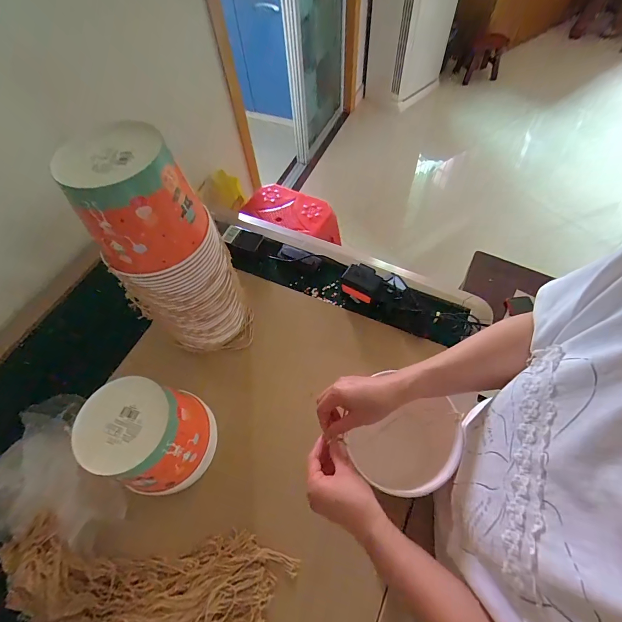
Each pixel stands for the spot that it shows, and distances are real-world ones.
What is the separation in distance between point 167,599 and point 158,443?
0.209 meters

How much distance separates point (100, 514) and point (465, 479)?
0.530 metres

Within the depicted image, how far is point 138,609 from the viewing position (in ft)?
1.465

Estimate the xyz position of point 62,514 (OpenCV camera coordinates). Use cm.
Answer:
(-36.8, 30.0, 49.8)

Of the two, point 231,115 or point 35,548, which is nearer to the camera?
point 35,548

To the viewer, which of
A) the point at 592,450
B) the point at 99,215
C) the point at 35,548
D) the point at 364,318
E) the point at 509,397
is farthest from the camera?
the point at 364,318

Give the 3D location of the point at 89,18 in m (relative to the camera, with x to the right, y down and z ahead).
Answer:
(-0.672, -0.887, 1.022)

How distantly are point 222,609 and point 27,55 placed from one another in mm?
1610

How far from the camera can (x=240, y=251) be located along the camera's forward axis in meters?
0.797

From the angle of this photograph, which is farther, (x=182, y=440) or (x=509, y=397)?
(x=182, y=440)

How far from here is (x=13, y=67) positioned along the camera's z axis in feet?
3.682

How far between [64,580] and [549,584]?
589 millimetres

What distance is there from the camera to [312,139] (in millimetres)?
2304

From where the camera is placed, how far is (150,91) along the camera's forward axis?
120.3 cm

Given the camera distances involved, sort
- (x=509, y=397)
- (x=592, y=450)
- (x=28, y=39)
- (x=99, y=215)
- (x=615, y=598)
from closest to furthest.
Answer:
(x=615, y=598) < (x=592, y=450) < (x=509, y=397) < (x=99, y=215) < (x=28, y=39)

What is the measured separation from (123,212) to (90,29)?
1.097 m

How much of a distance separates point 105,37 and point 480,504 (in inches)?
59.15

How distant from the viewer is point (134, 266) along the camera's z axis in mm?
457

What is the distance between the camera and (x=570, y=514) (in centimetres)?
24.8

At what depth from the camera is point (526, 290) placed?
1.110 m

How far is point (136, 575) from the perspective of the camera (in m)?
0.487

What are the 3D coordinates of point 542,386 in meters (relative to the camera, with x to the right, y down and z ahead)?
(0.216, 0.071, 0.315)
